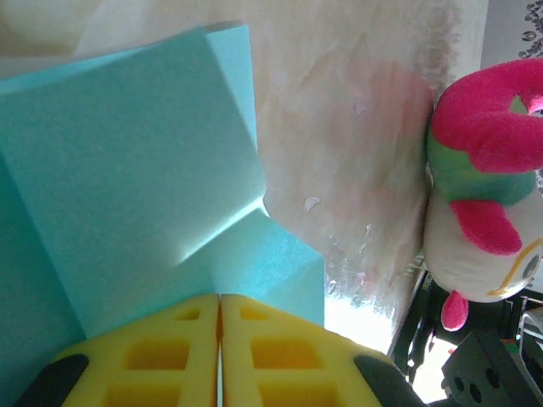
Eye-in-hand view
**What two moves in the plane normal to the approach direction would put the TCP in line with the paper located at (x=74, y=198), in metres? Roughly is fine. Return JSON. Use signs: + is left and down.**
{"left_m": 0.02, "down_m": -0.04}

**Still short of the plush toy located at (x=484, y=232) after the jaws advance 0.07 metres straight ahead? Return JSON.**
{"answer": true}

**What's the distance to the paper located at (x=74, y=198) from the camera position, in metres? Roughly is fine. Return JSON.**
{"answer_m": 0.06}

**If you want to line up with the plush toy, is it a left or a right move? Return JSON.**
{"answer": "right"}

